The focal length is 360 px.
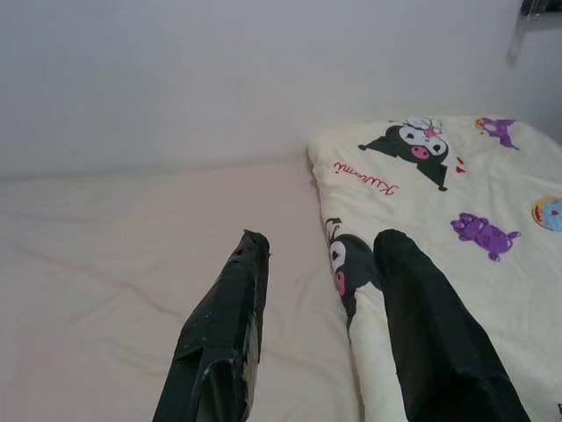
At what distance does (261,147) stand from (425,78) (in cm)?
44.4

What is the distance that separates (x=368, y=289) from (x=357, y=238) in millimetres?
109

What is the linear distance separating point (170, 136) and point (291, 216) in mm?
378

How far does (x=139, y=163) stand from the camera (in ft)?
3.019

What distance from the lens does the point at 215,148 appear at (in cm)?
92.0

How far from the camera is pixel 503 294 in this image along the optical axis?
1.752 ft

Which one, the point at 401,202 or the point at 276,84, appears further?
the point at 276,84

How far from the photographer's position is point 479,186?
2.443 ft

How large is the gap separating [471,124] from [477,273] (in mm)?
486

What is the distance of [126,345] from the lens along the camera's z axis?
1.773 feet

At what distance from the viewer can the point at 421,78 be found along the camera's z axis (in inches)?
34.57

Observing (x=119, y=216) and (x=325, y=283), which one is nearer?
(x=325, y=283)

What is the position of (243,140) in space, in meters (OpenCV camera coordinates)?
(-0.110, -0.182, 0.916)

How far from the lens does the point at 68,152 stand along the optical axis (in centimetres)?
88.3

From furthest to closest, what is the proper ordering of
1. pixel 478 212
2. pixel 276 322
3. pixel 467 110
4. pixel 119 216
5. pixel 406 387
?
pixel 467 110, pixel 119 216, pixel 478 212, pixel 276 322, pixel 406 387

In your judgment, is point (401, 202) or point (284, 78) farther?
point (284, 78)

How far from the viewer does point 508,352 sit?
46.9cm

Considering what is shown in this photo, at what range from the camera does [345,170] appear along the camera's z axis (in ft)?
2.530

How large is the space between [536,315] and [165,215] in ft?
2.318

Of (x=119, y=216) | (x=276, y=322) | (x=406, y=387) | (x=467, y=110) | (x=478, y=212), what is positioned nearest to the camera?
(x=406, y=387)

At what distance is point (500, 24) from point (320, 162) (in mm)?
542

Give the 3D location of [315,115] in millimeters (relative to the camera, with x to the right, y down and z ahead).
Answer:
(74, -241, 901)

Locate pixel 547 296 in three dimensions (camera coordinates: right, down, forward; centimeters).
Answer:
(39.1, 12.8, 53.2)
